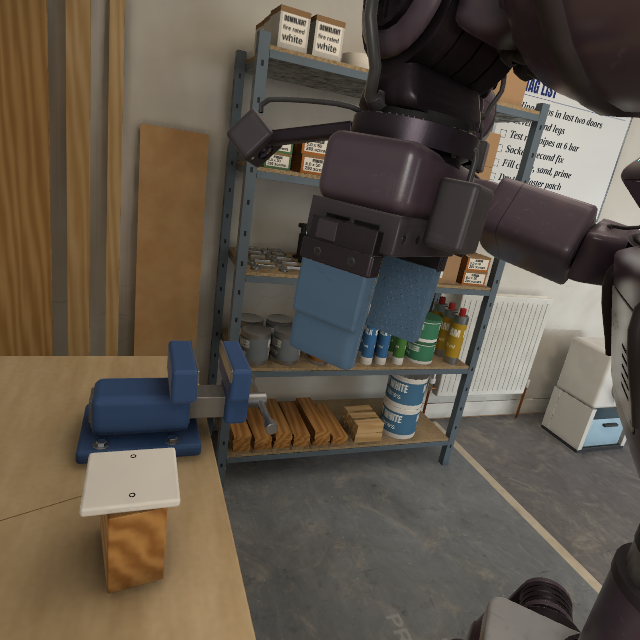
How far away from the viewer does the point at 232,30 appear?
1.677 metres

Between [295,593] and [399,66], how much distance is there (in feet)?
5.141

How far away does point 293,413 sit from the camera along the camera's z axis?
2.072m

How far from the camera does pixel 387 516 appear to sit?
6.042 ft

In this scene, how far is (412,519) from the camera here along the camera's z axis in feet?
6.060

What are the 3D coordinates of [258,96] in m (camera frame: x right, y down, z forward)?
(-0.183, -0.664, 1.395)

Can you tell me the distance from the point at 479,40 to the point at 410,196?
8.1 cm

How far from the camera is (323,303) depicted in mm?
239

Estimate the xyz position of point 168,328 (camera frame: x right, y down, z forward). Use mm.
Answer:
(-607, 34, 1881)

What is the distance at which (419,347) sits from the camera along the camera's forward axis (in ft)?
6.475

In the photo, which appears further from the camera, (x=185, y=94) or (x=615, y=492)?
(x=615, y=492)

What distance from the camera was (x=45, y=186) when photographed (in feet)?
5.197

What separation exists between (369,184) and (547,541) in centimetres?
206.5

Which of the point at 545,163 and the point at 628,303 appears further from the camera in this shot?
the point at 545,163

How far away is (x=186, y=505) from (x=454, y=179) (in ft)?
1.656

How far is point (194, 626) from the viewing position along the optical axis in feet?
1.417

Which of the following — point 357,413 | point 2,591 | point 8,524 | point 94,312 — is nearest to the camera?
point 2,591

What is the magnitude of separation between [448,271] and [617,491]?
1.416 meters

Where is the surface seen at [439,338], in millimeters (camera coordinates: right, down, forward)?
(535, 83, 2102)

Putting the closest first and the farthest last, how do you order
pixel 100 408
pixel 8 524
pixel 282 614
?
pixel 8 524, pixel 100 408, pixel 282 614

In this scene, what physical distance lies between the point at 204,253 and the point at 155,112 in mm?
542

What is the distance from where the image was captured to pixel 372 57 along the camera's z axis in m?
0.222

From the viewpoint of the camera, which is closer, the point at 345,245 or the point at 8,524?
the point at 345,245
